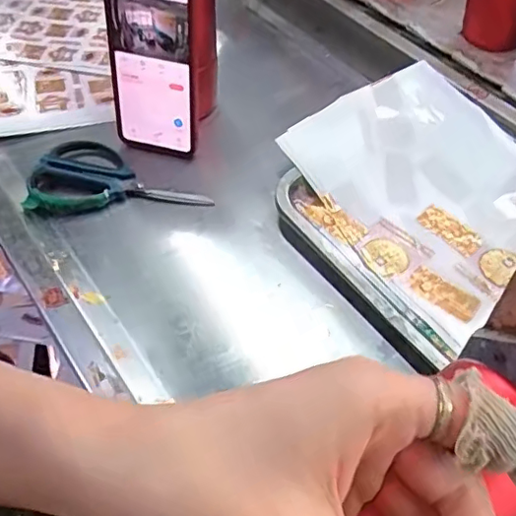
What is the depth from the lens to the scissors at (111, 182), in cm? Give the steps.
Opposite edges: (24, 212), (209, 198)
Physical size across the view: about 17.3 cm
Size in pixels = sqrt((209 - 24)^2 + (212 - 198)^2) = 186 px
Focal length: about 560 px
Distance = focal length * physical size / size in pixels = 560 * 17.3 / 186 = 52.1 cm
